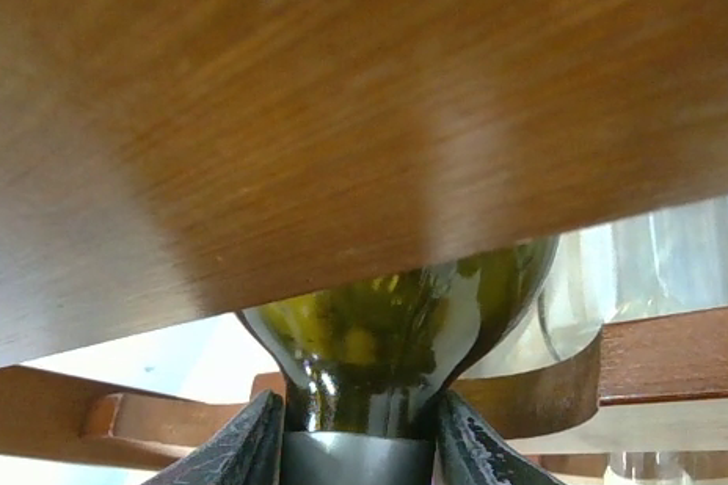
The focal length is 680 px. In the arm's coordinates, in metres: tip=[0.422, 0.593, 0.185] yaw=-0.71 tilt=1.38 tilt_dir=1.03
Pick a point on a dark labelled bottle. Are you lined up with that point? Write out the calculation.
Dark labelled bottle: pixel (371, 342)
Where the gripper would land if lowered straight down: (360, 402)
Offset right in the picture ≈ 0.030 m
Offset up in the picture ≈ -0.004 m
Picture right, in the arm's axes = (cos(yaw), sin(yaw)) = (cos(-0.71), sin(-0.71)) = (0.758, -0.652)
Picture up, in the arm's axes = (-sin(yaw), cos(yaw)) = (0.652, 0.758)
Move = offset right · picture right + offset up · picture up = 0.030 · (0.758, -0.652) + (-0.004) · (0.652, 0.758) = (0.020, -0.023) m
Goal = tip + move = (0.422, 0.593) + (0.020, -0.023) = (0.442, 0.570) m
Distance to move = √(0.020² + (-0.023)²) = 0.030 m
Lined up (within 0.02 m)? 0.030 ≥ 0.02, so no
